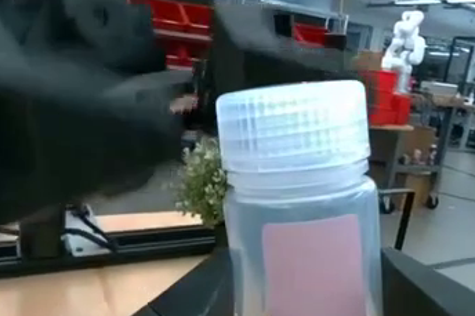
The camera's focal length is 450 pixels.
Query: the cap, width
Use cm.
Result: 1.7
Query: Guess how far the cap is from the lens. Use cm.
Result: 8.7
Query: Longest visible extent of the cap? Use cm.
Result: 3.0
